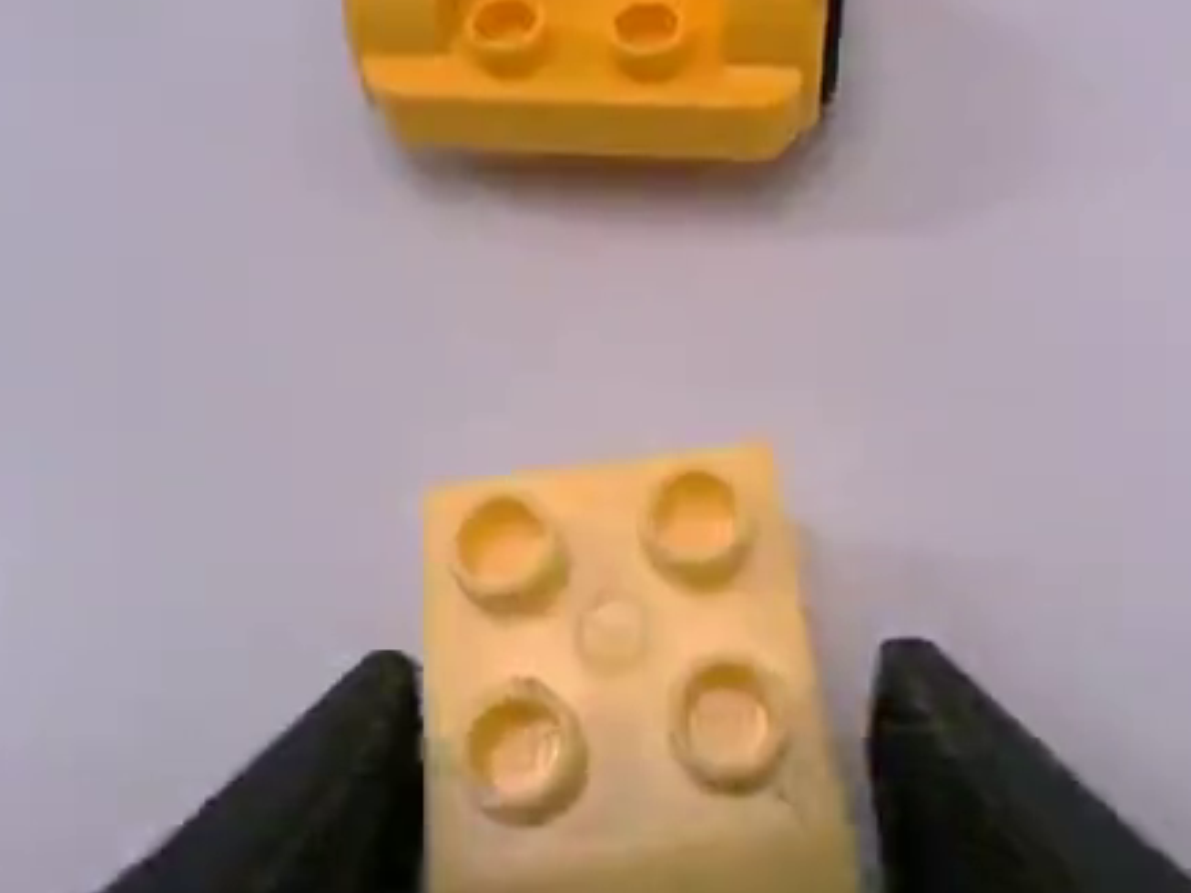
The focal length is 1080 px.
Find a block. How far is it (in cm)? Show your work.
Position in the image: (637, 847)
Opposite edges: (425, 708), (821, 700)
Size in the image = √((821 - 425)² + (708 - 700)²) = 396 px
Physical size ≈ 3.1 cm
Distance from the camera = focal length · physical size / size in the image = 1080 · 3.1 / 396 = 8.5 cm
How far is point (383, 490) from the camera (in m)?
0.119
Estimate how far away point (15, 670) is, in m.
0.111
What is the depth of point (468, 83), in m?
0.124
